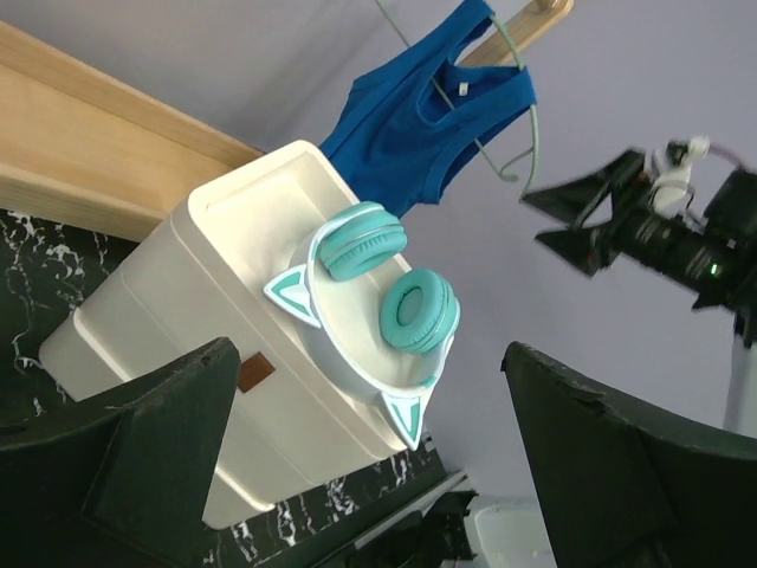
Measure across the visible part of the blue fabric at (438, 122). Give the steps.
True span ≈ 18.2 cm
Edges: (391, 61), (468, 160)
Span in the image = √((468 - 391)² + (160 - 61)²) = 125 px
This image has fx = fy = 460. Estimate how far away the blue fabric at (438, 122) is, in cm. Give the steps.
Distance from the camera = focal length × true span / span in the image = 460 × 18.2 / 125 = 67.0 cm
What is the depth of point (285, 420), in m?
0.389
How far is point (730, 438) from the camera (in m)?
0.072
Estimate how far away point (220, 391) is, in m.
0.130
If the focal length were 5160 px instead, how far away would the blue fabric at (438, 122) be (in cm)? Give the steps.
Distance from the camera = focal length × true span / span in the image = 5160 × 18.2 / 125 = 751.3 cm
